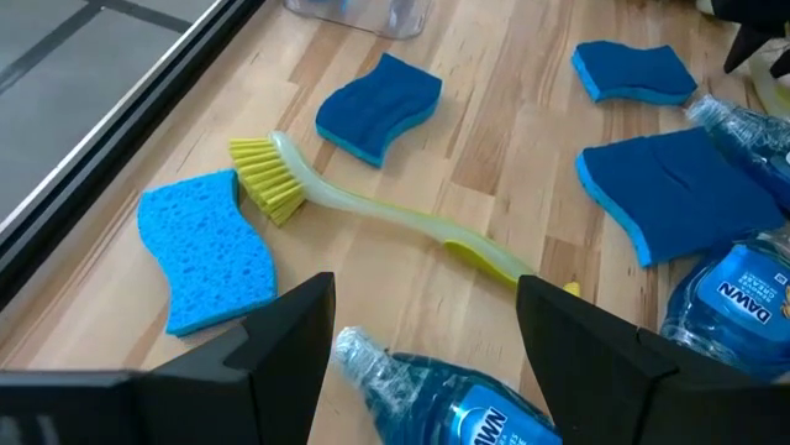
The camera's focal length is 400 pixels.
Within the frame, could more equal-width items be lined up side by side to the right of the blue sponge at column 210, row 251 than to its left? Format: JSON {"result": "yes"}
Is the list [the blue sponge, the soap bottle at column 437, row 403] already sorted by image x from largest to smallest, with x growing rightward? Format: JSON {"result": "no"}
